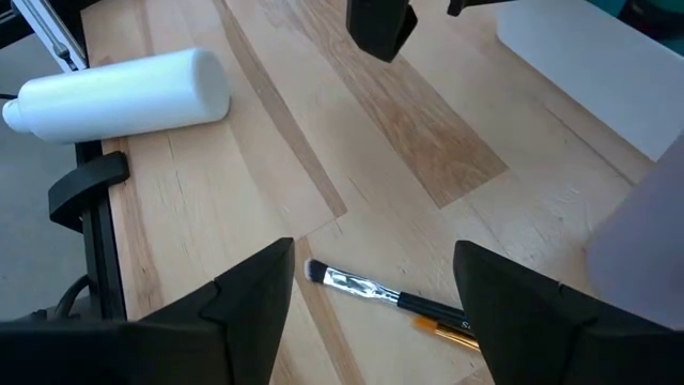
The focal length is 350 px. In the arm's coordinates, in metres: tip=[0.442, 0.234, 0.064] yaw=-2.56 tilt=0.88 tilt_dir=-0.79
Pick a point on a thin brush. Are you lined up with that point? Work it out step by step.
Thin brush: pixel (390, 297)
Going straight down, the gripper lands at: (396, 299)
Error right in the picture ≈ -0.003 m
Error up in the picture ≈ 0.001 m
Picture right, in the arm's axes = (cos(yaw), sin(yaw)) = (cos(-2.56), sin(-2.56)) = (-0.836, -0.549)
Picture up, in the arm's axes = (-sin(yaw), cos(yaw)) = (0.549, -0.836)
Move = error right × picture right + error up × picture up = -0.003 × (-0.836, -0.549) + 0.001 × (0.549, -0.836) = (0.003, 0.001) m
New position = tip + move = (0.442, 0.234) + (0.003, 0.001) = (0.445, 0.235) m
Length of the move = √(0.003² + 0.001²) = 0.003 m
Lined up (within 0.02 m)? 0.003 < 0.02, so yes
